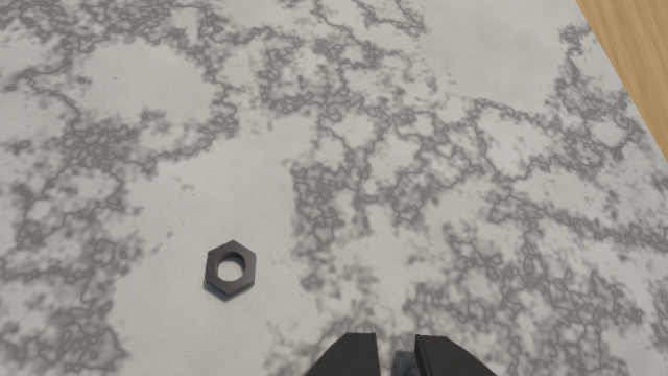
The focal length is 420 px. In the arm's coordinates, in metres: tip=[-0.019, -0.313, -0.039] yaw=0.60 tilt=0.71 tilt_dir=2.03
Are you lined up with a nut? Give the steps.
Nut: pixel (227, 254)
Spot straight below the gripper: (383, 343)
Error right in the picture: about -0.057 m
Error up in the picture: about 0.026 m
Picture right, in the arm's axes = (cos(yaw), sin(yaw)) = (cos(0.60), sin(0.60)) = (0.825, 0.565)
Picture up, in the arm's axes = (-sin(yaw), cos(yaw)) = (-0.565, 0.825)
Move = error right * picture right + error up * picture up = -0.057 * (0.825, 0.565) + 0.026 * (-0.565, 0.825) = (-0.062, -0.011) m
New position = tip + move = (-0.019, -0.313) + (-0.062, -0.011) = (-0.081, -0.324) m
Distance to move = sqrt((-0.062)^2 + (-0.011)^2) = 0.063 m
Lined up (within 0.02 m)? 0.063 >= 0.02, so no
